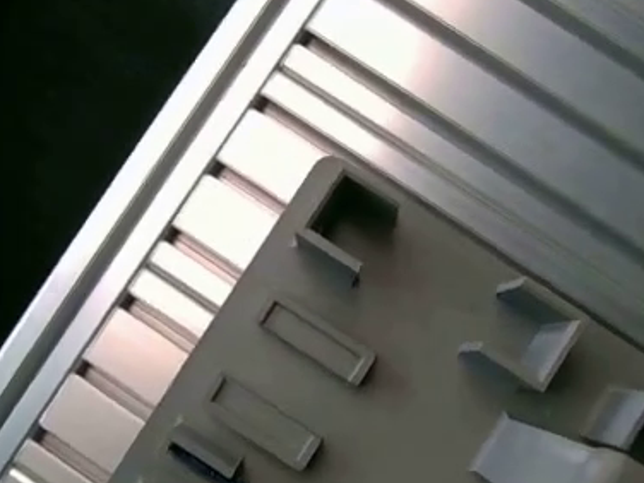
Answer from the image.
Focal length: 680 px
[request] Could you tell me how long the grey holder block at (233, 405) is in the real world? Answer in a sentence.
[reply] That's around 5.5 cm.
[request] Could you estimate how far the grey holder block at (233, 405) is from the camera? Tell me briefly.
[reply] Depth: 31.8 cm.
[request] Determine the physical width of the grey holder block at (233, 405). Tell me briefly.
[reply] Best guess: 2.0 cm.
